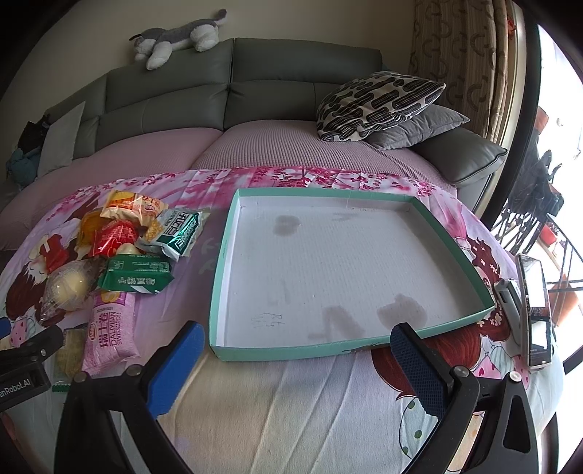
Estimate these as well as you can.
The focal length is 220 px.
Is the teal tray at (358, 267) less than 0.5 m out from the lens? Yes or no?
Yes
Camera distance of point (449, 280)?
That's 0.23 m.
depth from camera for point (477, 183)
0.54 m from the camera.
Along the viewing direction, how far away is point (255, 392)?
Around 0.14 m.
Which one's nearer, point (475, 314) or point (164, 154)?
That would be point (475, 314).
